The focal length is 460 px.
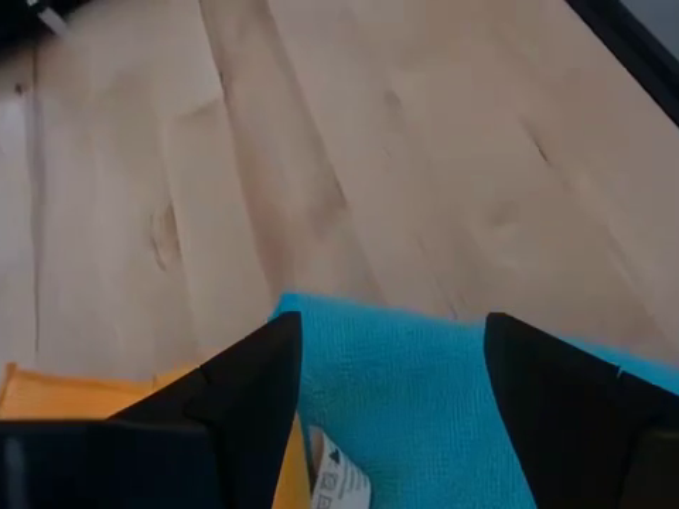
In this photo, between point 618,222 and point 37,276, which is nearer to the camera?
point 618,222

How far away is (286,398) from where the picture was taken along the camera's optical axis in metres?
0.091

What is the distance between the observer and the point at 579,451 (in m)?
0.069

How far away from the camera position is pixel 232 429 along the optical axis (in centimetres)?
6.3

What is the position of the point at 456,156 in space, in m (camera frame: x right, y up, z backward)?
(0.058, 0.049, -0.224)

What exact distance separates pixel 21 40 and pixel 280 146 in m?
0.275

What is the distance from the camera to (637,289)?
17.7 cm

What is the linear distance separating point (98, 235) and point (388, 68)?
0.634 feet

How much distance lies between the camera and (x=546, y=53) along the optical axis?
0.762 feet

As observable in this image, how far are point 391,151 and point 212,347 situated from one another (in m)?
0.132

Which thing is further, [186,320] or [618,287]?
[186,320]

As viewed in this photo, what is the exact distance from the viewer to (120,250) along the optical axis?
26.3 cm

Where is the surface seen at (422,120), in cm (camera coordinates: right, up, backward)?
(4.4, 7.0, -23.8)

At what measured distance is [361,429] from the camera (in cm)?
16.3

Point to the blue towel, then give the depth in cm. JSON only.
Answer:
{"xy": [399, 410], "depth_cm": 16.0}

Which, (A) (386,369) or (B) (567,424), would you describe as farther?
(A) (386,369)

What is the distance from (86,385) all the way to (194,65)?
0.693ft

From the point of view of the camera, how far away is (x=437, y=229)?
212 mm
